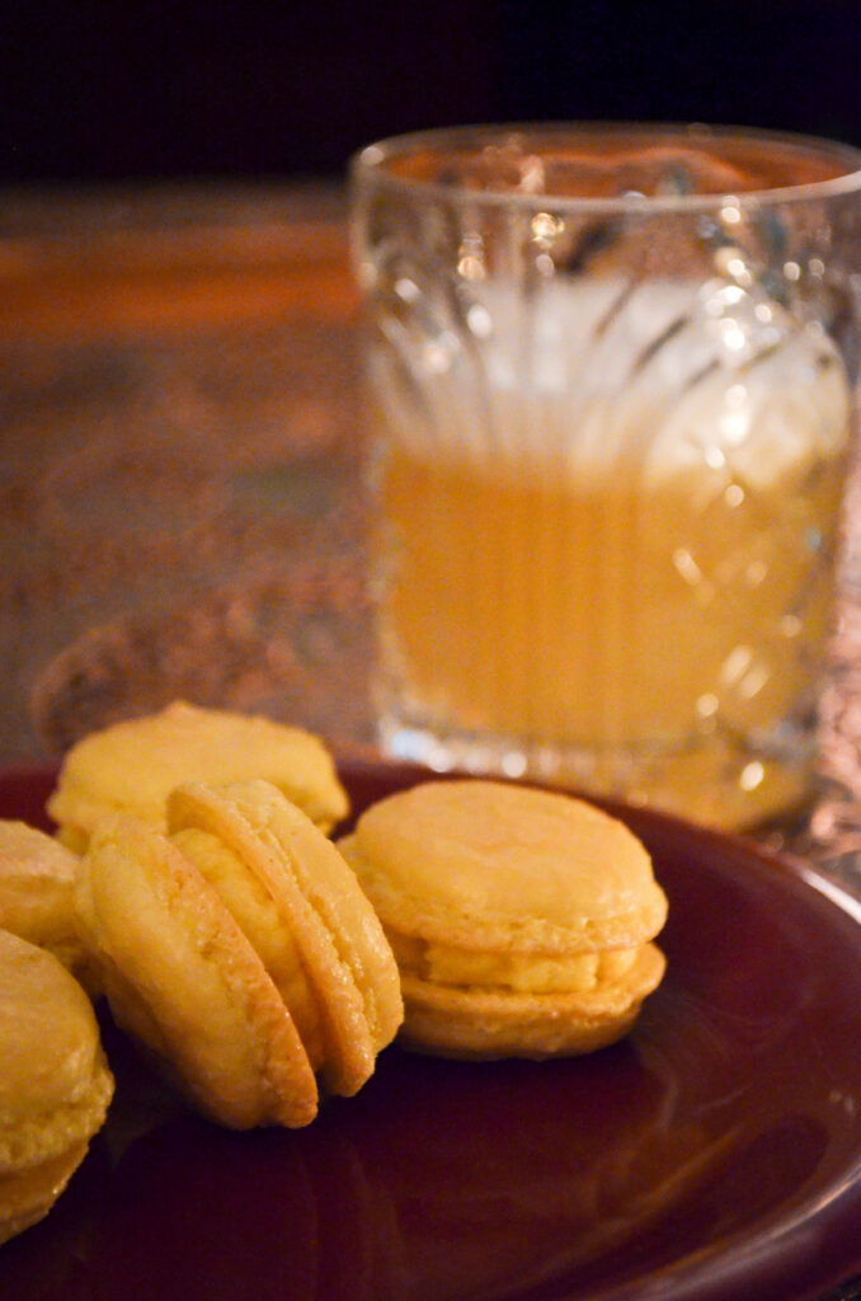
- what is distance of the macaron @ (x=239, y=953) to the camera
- 12.1 inches
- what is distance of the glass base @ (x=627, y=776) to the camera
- 17.7 inches
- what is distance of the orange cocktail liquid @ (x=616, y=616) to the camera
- 17.5 inches
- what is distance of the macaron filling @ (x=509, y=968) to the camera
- 13.1 inches
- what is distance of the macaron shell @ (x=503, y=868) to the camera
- 13.2 inches
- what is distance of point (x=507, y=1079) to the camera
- 13.0 inches
